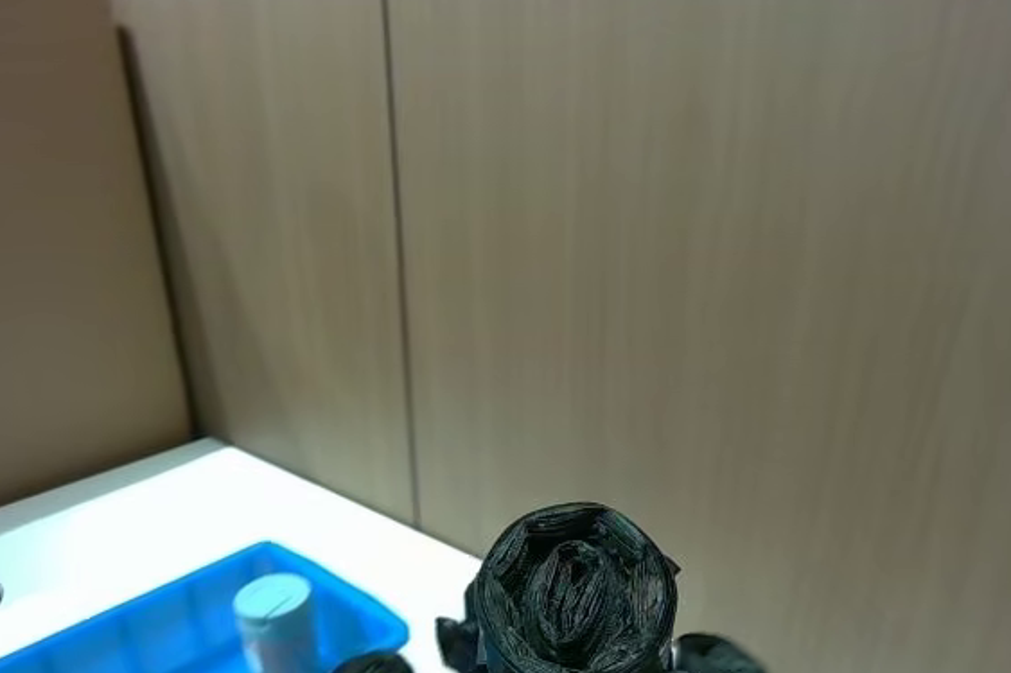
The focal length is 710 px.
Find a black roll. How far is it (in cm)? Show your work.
Pixel: (577, 594)
Endpoints: (483, 642), (668, 642)
Span in pixels = 668 − 483 = 185 px
True span ≈ 3.4 cm
Distance from the camera = focal length × true span / span in pixels = 710 × 3.4 / 185 = 13.0 cm
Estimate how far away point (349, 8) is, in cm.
57.1
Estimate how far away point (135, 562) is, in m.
0.666
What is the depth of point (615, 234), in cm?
49.6
